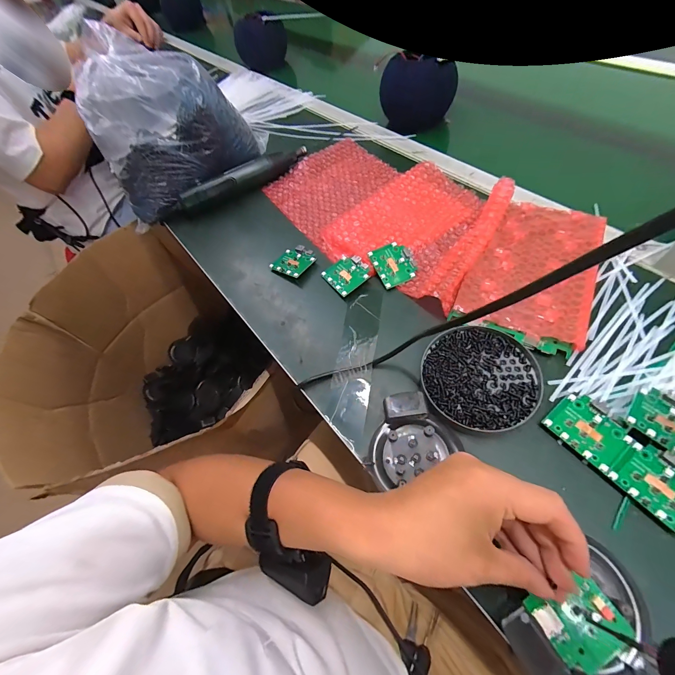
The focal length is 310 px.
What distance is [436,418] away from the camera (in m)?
0.300

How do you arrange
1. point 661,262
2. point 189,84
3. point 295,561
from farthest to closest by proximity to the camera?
point 189,84 > point 661,262 > point 295,561

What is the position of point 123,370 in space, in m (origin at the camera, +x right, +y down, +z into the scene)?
(-0.618, 0.094, 0.887)

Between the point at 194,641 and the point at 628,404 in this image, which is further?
the point at 628,404

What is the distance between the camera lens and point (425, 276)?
1.310 feet

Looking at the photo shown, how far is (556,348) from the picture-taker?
324 mm

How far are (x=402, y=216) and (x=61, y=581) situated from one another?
486 mm

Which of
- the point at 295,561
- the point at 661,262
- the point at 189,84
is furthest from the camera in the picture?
the point at 189,84

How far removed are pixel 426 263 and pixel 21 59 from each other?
100.3 cm

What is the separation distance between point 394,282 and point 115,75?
1.594ft

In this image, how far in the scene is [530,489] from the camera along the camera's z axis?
0.196 metres

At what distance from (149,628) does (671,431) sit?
425 millimetres

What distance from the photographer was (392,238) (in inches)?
16.75

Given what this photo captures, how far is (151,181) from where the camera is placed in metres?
0.516

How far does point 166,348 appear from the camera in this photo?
976mm

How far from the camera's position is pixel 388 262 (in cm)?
40.9

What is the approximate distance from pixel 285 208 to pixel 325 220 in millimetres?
76

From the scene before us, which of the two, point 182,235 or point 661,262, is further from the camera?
point 182,235

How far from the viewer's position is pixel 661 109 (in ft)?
1.767

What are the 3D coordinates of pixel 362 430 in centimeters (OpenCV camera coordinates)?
(2.7, 9.9, 32.7)

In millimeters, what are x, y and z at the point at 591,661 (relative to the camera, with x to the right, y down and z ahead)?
(173, 220, 209)

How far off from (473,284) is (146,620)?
413 mm

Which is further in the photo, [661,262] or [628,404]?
[661,262]
